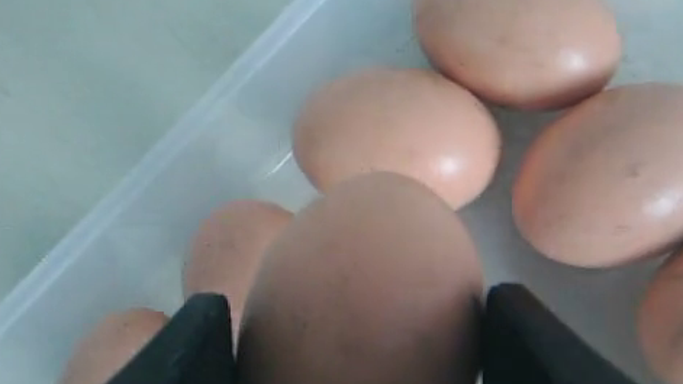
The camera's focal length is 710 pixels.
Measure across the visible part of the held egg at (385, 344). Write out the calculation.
Real size ≈ 3.8 cm
Edge pixels: (238, 344), (479, 344)
Apparent size = 479 - 238 = 241 px
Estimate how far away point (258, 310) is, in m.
0.11
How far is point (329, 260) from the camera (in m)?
0.11
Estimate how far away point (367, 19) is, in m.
0.23
